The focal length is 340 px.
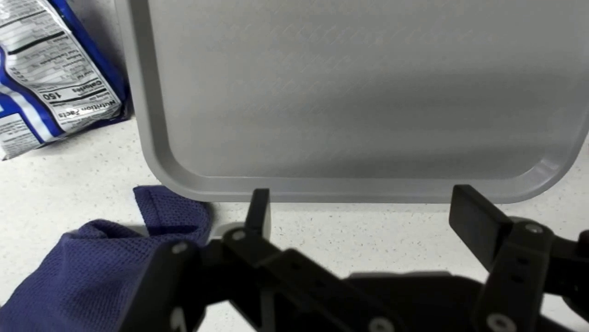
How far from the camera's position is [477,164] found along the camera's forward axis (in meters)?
0.344

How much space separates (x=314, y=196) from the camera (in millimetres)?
337

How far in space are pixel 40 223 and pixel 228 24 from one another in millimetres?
294

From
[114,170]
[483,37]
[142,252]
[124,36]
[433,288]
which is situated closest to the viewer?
[433,288]

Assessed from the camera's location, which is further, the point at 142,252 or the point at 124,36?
the point at 142,252

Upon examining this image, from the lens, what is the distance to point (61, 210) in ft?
1.157

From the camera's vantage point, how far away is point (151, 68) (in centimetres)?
28.6

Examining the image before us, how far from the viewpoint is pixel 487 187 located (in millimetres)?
350

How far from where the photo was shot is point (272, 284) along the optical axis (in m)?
0.091

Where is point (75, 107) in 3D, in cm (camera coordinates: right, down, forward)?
(-18.0, -4.4, 27.2)

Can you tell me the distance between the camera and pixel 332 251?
1.282 ft

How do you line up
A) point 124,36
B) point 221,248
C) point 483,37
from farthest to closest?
point 483,37 → point 124,36 → point 221,248

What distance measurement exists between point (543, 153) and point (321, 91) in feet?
0.775

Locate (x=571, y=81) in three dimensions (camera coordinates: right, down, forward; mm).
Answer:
(252, -74, 308)

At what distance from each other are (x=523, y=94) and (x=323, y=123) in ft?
0.616

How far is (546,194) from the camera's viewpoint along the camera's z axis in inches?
14.35

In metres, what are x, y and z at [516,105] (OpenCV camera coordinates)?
(0.206, -0.054, 0.317)

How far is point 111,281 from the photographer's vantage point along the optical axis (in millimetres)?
318

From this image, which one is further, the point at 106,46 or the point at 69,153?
the point at 69,153

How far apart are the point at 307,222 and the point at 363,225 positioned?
0.209 ft

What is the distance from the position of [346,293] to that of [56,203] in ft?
1.234

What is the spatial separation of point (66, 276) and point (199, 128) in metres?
0.186

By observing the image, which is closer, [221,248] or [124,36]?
[221,248]
